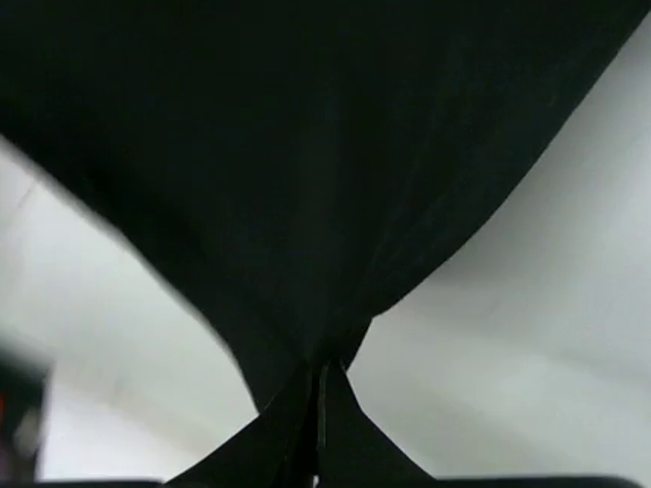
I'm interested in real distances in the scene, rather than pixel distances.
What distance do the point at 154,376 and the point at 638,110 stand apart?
294 mm

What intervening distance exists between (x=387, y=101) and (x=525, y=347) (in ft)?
0.358

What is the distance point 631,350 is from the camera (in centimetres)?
21.0

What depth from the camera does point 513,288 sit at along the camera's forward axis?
237 millimetres

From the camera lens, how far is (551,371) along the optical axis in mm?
226

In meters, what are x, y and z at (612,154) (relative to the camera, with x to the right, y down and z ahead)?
(0.105, -0.033, 0.218)

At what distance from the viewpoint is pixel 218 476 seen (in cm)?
7.7

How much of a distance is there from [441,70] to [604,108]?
0.063 m

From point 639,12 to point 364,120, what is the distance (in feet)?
0.330

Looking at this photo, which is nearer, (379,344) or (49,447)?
(379,344)

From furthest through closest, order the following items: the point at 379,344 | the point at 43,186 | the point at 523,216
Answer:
the point at 43,186, the point at 379,344, the point at 523,216

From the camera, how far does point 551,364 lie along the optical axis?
0.742 feet

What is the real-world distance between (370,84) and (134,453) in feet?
0.880

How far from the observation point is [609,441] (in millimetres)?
212

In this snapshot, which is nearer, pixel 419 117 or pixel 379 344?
pixel 419 117

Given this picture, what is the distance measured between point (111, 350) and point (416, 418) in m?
0.223

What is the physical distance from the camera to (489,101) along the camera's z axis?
205 millimetres

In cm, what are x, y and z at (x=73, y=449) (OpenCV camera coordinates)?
(-17.3, 14.1, 40.3)

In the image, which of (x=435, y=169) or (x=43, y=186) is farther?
(x=43, y=186)

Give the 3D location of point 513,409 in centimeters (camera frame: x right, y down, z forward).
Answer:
(7.6, 6.7, 23.4)

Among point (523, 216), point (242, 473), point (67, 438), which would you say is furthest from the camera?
point (67, 438)

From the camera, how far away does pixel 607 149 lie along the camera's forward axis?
0.717 feet

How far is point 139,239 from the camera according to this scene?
252 millimetres
